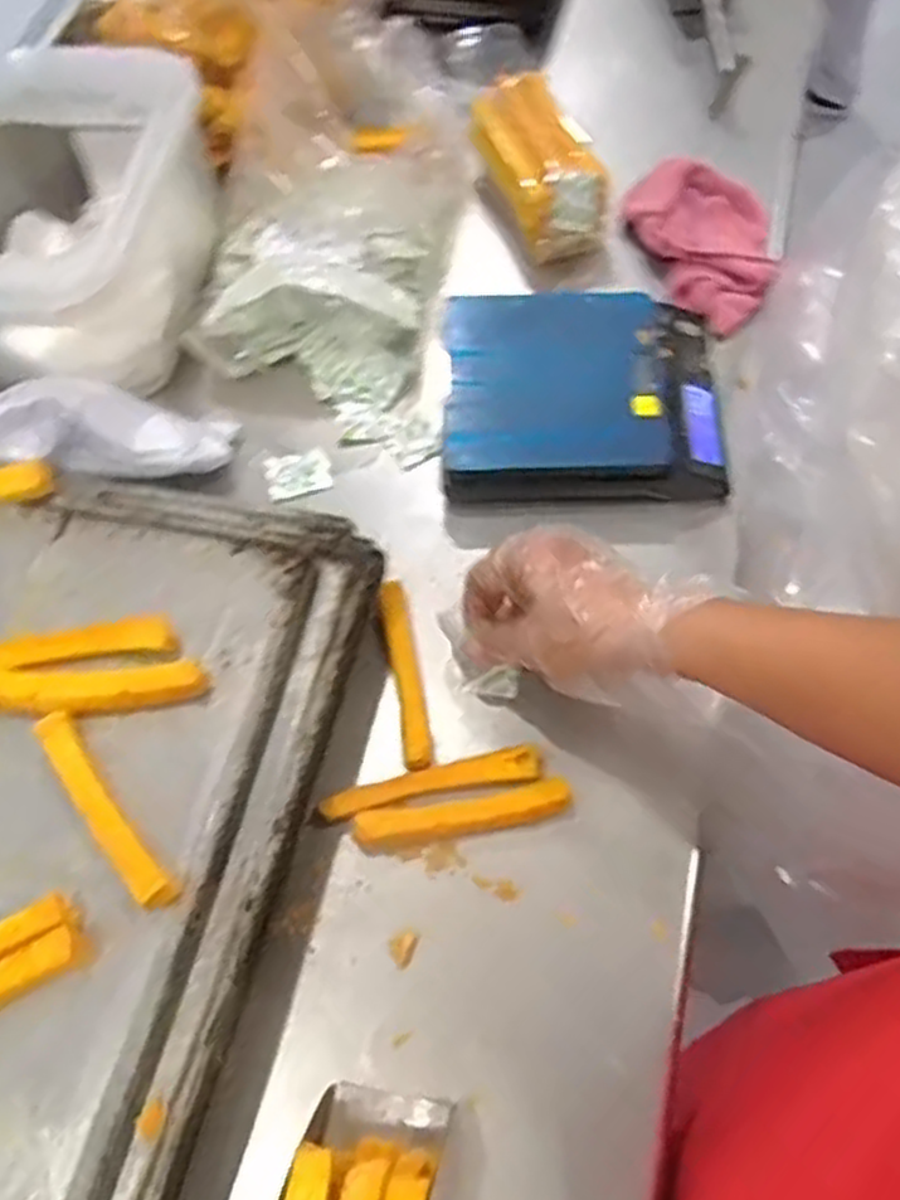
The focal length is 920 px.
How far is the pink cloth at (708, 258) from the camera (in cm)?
72.9
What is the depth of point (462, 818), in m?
0.532
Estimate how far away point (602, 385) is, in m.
0.627
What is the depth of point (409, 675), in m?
0.566
